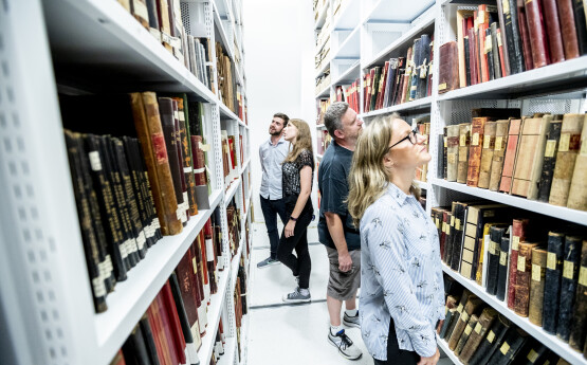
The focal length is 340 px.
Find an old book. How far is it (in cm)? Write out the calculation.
Location: (156, 160)
Edges: (141, 93), (172, 234)
Span in pixels = √((172 − 141)² + (234 − 93)²) = 144 px
Physical span ≈ 38.6 cm
Distance from the camera = focal length × physical span ÷ span in pixels = 340 × 38.6 ÷ 144 = 91.1 cm
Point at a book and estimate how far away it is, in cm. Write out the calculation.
Location: (568, 285)
Edges: (563, 340), (573, 235)
Span in pixels = √((573 − 563)² + (340 − 235)²) = 105 px
Physical span ≈ 37.9 cm
Distance from the camera = focal length × physical span ÷ span in pixels = 340 × 37.9 ÷ 105 = 122.7 cm
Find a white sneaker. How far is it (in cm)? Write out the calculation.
Location: (344, 345)
Edges: (328, 330), (360, 358)
Span in pixels = √((360 − 328)² + (358 − 330)²) = 43 px
Physical span ≈ 28.5 cm
Distance from the camera = focal length × physical span ÷ span in pixels = 340 × 28.5 ÷ 43 = 225.3 cm
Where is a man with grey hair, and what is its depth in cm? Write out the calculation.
Location: (340, 226)
Edges: (337, 104), (346, 358)
Span in pixels = √((346 − 337)² + (358 − 104)²) = 254 px
Physical span ≈ 161.0 cm
Distance from the camera = focal length × physical span ÷ span in pixels = 340 × 161.0 ÷ 254 = 215.5 cm
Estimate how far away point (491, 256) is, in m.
1.540
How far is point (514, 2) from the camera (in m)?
1.365
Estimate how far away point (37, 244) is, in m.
0.584
